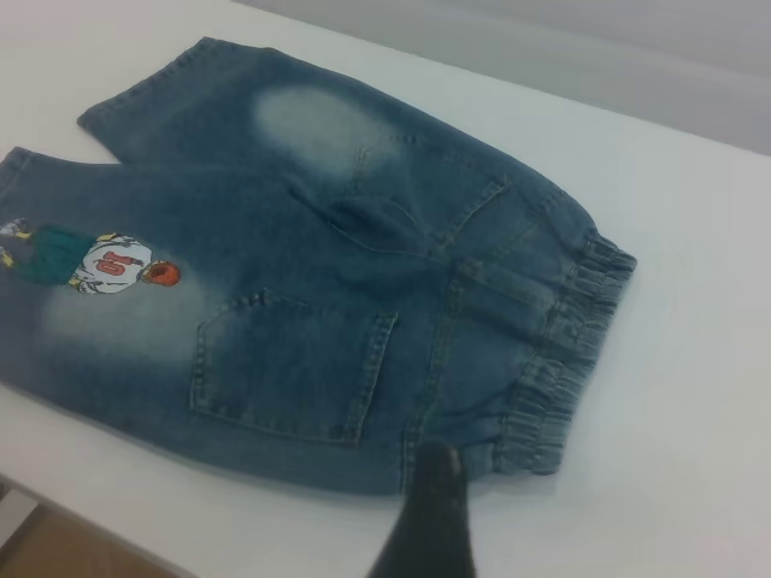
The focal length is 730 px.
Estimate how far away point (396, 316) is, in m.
0.521
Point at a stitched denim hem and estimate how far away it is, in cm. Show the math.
Position in the image: (536, 424)
Endpoints: (540, 350), (591, 369)
Apparent span = sqrt((591 - 540)^2 + (369 - 350)^2) = 54 px
Physical span: about 3.7 cm
Distance from the camera = focal length * physical span / apparent span = 730 * 3.7 / 54 = 50.0 cm
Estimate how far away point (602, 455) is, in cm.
49.6
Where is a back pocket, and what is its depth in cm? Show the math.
Position in the image: (287, 366)
Endpoints: (197, 345), (375, 382)
Apparent span = sqrt((375 - 197)^2 + (382 - 345)^2) = 182 px
Physical span: about 12.4 cm
Distance from the camera = focal length * physical span / apparent span = 730 * 12.4 / 182 = 49.7 cm
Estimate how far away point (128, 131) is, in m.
0.660
